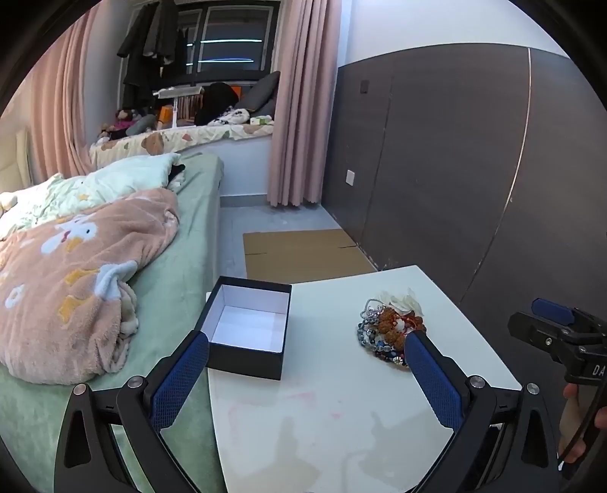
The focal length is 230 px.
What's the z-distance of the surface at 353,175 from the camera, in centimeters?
138.0 centimeters
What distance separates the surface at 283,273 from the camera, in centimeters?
114.9 centimeters
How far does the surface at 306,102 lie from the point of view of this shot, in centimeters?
129.7 centimeters
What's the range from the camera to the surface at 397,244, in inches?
41.6 inches
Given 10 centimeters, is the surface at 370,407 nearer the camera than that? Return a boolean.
false
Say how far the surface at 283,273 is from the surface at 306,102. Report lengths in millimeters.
1144 millimeters
